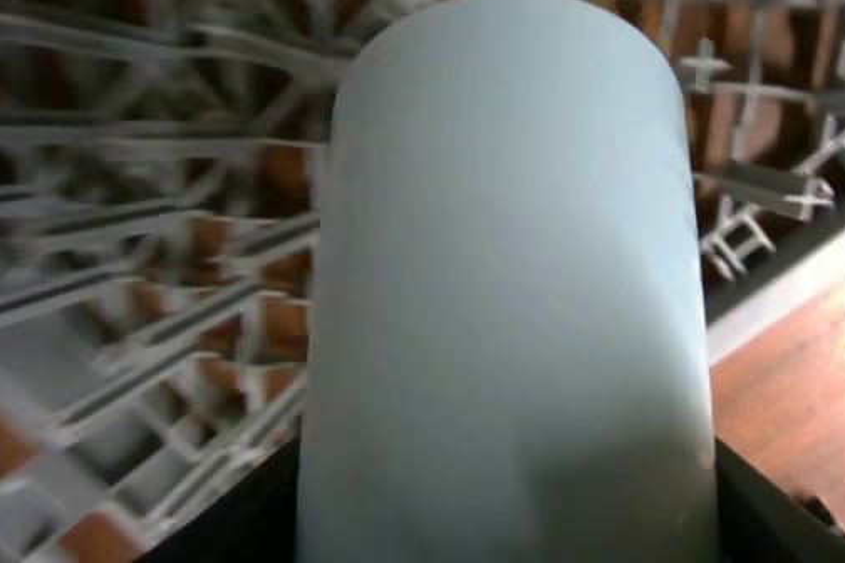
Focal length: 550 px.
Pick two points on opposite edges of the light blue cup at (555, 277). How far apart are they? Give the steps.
True size ~ 5.8 cm
Edge pixels: (314, 277), (699, 277)
Size in the image = 699 - 314 = 385 px
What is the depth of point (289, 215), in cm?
26.8
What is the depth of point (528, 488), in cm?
6.2
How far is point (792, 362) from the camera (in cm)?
27.6
